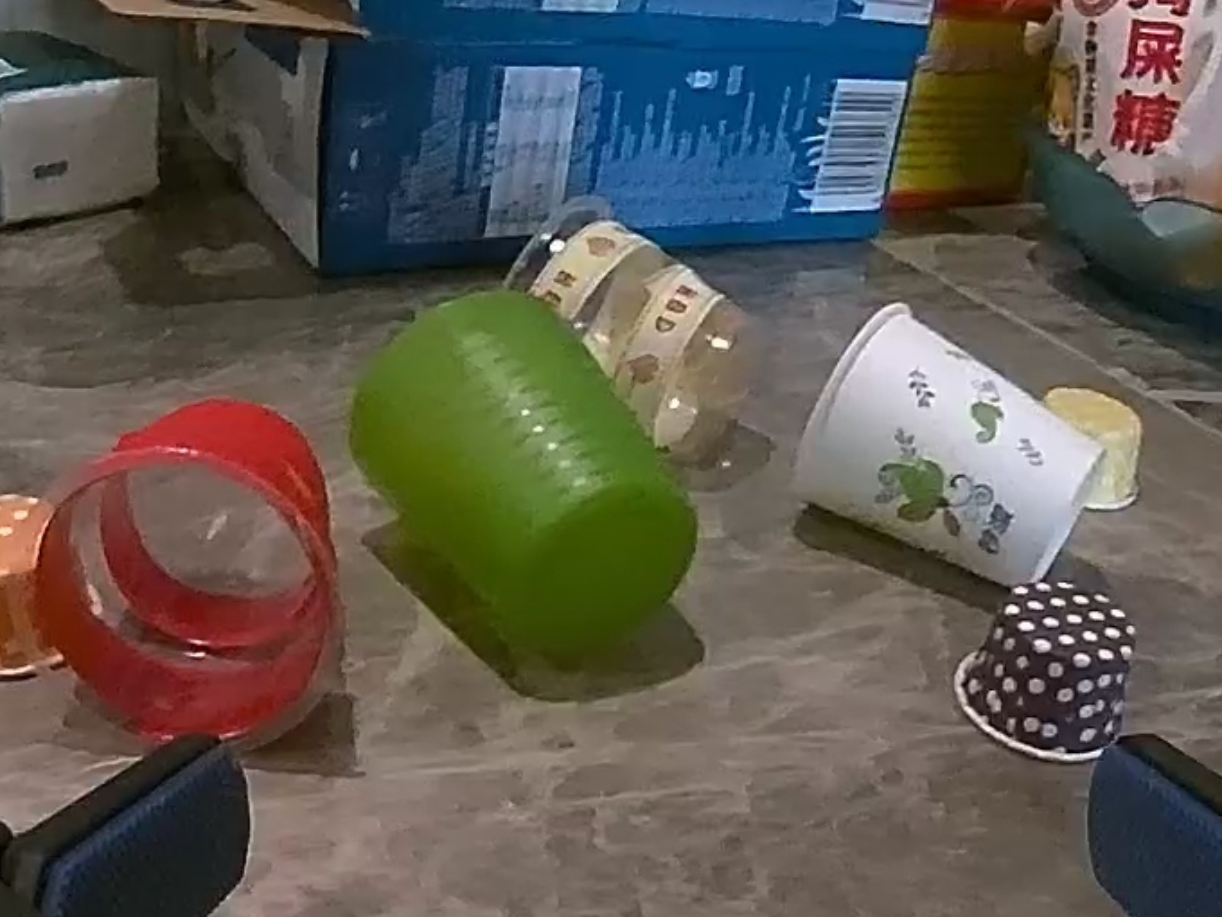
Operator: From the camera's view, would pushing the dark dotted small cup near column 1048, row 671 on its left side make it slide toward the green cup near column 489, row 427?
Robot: No
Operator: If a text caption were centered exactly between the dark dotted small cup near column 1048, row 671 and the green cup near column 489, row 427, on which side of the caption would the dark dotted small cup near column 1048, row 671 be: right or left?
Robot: Right
